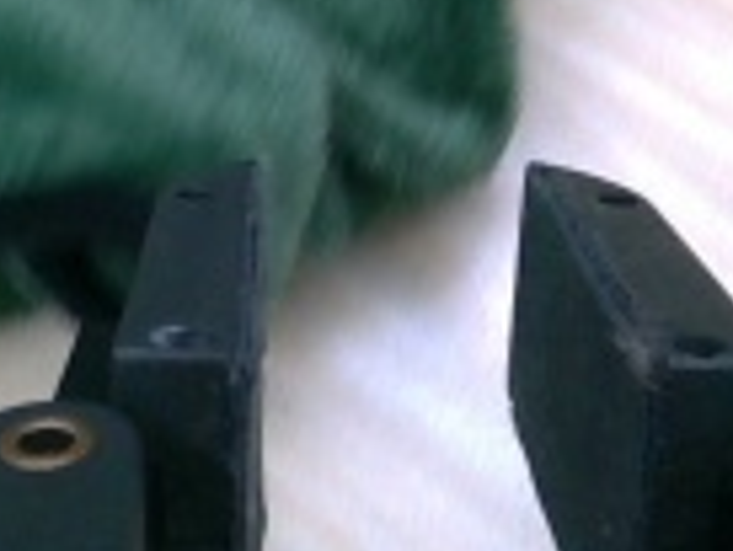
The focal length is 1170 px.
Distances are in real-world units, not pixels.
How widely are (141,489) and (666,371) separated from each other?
0.033 metres

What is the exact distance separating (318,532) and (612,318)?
96mm

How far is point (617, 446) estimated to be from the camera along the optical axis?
8.1 cm

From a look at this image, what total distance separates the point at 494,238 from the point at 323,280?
0.028m

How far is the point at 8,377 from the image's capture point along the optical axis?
0.579 feet

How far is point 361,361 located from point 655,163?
0.196 ft

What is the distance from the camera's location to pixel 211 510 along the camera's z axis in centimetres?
7.6

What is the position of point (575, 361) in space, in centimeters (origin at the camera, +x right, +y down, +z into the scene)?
(1.5, 0.6, 8.9)

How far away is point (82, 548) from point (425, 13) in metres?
0.136

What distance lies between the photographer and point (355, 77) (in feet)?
0.577

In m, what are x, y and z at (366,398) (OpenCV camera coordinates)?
(0.000, 0.018, 0.177)

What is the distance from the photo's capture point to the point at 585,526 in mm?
86

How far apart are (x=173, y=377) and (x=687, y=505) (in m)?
0.034

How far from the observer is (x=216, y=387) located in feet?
0.244

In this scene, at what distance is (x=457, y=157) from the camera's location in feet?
0.582

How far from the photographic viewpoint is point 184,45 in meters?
0.159

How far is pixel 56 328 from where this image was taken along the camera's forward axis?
0.179 meters

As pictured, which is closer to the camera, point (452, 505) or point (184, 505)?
point (184, 505)

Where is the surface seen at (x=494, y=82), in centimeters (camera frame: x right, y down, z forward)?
(2.0, -3.0, 18.2)
